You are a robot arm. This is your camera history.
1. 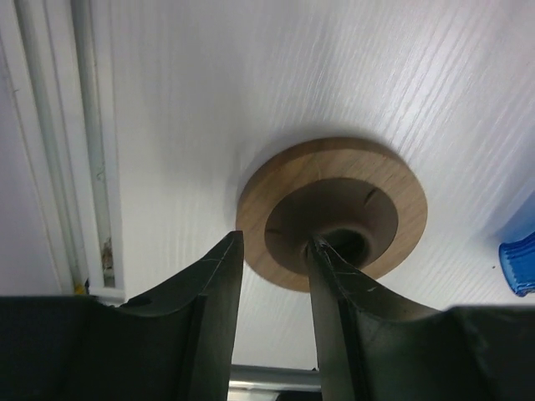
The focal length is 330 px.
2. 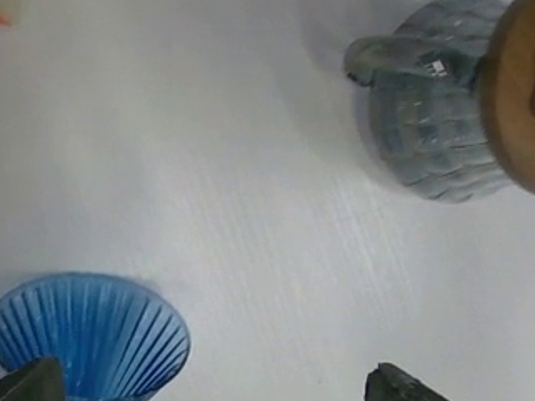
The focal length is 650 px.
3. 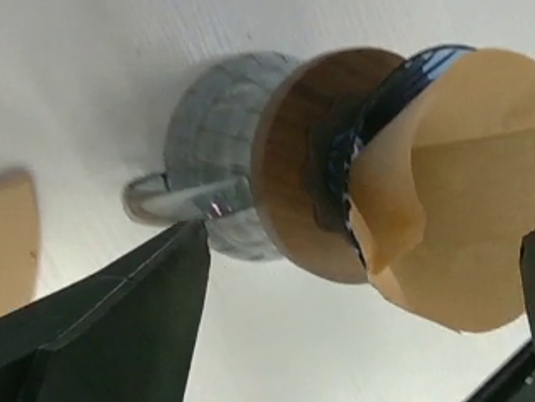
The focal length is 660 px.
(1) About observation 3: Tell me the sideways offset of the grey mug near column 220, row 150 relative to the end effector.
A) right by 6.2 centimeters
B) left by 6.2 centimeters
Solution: B) left by 6.2 centimeters
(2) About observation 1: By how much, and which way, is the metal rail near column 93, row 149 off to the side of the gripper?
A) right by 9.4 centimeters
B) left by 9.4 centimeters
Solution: B) left by 9.4 centimeters
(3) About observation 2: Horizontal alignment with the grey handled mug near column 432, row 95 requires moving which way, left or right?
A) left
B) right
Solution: B) right
